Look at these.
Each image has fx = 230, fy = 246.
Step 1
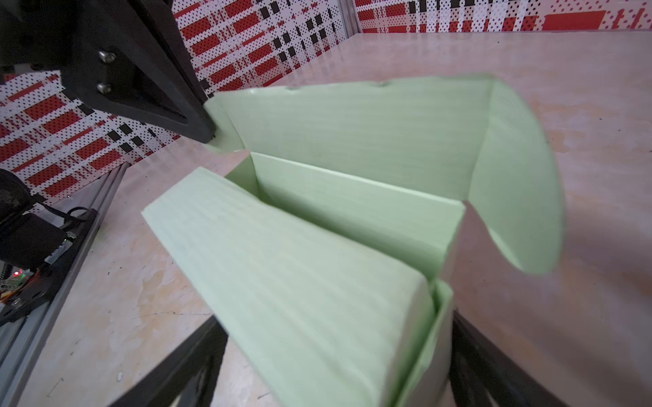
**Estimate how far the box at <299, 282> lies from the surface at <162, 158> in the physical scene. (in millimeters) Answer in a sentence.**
The surface at <162, 158> and the box at <299, 282> are 602 millimeters apart.

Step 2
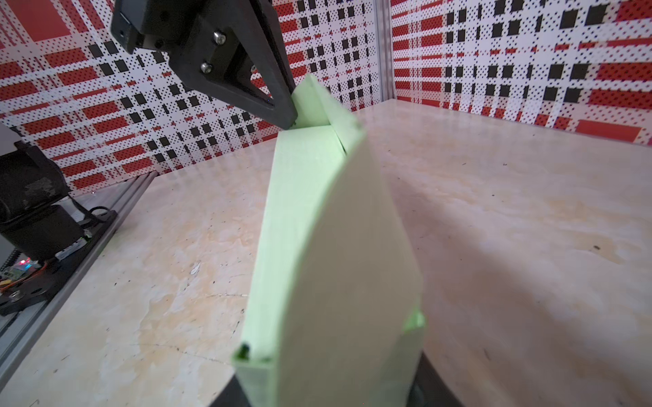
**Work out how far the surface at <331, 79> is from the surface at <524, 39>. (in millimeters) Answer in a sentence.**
The surface at <331, 79> and the surface at <524, 39> are 456 millimeters apart.

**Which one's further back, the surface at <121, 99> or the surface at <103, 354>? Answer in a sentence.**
Comparing how far the surface at <121, 99> and the surface at <103, 354> are from the camera, the farther is the surface at <121, 99>.

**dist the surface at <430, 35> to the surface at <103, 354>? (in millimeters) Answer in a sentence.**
Taking depth into account, the surface at <430, 35> and the surface at <103, 354> are 772 millimeters apart.

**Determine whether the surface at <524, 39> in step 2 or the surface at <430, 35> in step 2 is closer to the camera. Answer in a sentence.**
Comparing how far the surface at <524, 39> in step 2 and the surface at <430, 35> in step 2 are from the camera, the nearer is the surface at <524, 39> in step 2.

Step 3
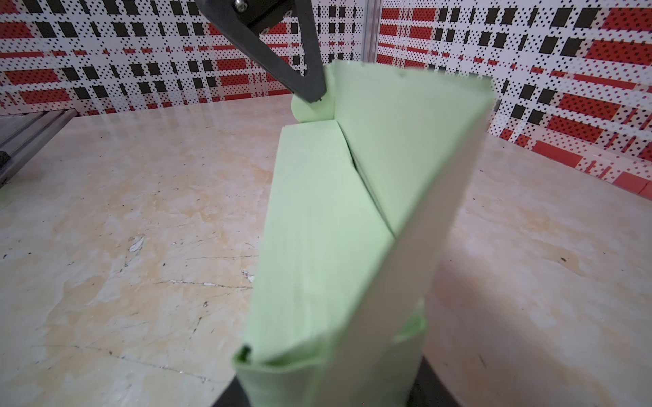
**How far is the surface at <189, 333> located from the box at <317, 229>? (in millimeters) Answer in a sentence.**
The actual distance between the surface at <189, 333> and the box at <317, 229> is close to 147 millimeters.

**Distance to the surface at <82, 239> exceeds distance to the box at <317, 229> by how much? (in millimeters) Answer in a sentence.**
Measured from the camera, the surface at <82, 239> sits behind the box at <317, 229> by 146 millimeters.

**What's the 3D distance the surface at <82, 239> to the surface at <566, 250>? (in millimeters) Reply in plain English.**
Straight-line distance, the surface at <82, 239> to the surface at <566, 250>: 458 millimeters.

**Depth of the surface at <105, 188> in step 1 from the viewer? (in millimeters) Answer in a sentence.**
The surface at <105, 188> in step 1 appears at a camera distance of 518 millimeters.

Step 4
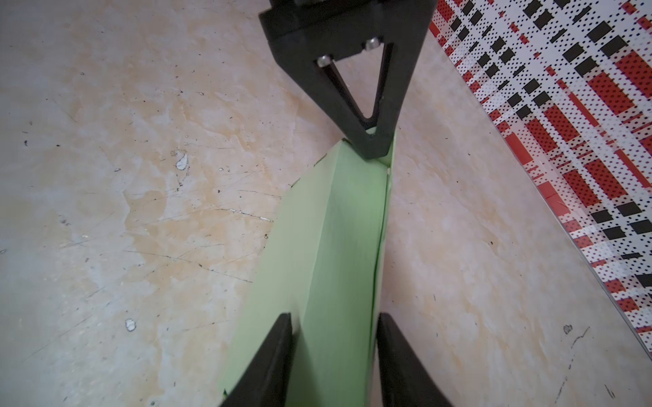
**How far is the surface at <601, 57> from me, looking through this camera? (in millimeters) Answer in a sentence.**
The surface at <601, 57> has a depth from the camera of 371 millimeters.

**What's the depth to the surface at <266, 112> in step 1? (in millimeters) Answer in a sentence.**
The depth of the surface at <266, 112> in step 1 is 115 millimeters.

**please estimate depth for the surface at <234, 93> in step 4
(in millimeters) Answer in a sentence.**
Measured from the camera, the surface at <234, 93> in step 4 is 266 millimeters away.

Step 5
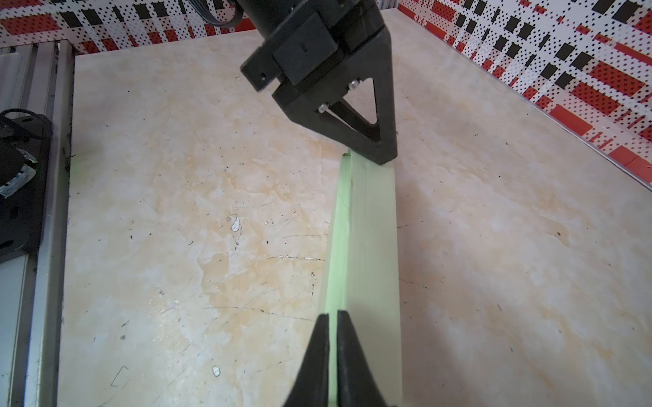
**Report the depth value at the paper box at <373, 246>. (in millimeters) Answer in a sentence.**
Looking through the camera, the paper box at <373, 246> is about 136 millimeters away.

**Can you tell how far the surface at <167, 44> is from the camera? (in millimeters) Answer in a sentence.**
The camera is separated from the surface at <167, 44> by 433 millimeters.

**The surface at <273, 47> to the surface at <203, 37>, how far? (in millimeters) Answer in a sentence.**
As the crow flies, the surface at <273, 47> to the surface at <203, 37> is 546 millimeters.

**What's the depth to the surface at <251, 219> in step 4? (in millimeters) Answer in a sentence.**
The surface at <251, 219> in step 4 lies at roughly 215 millimeters from the camera.

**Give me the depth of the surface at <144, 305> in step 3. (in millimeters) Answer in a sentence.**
From where the picture was taken, the surface at <144, 305> in step 3 is about 169 millimeters away.

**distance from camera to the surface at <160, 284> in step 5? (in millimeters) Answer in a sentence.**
The depth of the surface at <160, 284> in step 5 is 218 millimeters.

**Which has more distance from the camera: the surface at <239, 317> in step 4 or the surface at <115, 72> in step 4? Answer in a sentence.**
Of the pair the surface at <115, 72> in step 4 and the surface at <239, 317> in step 4, the one farther out is the surface at <115, 72> in step 4.

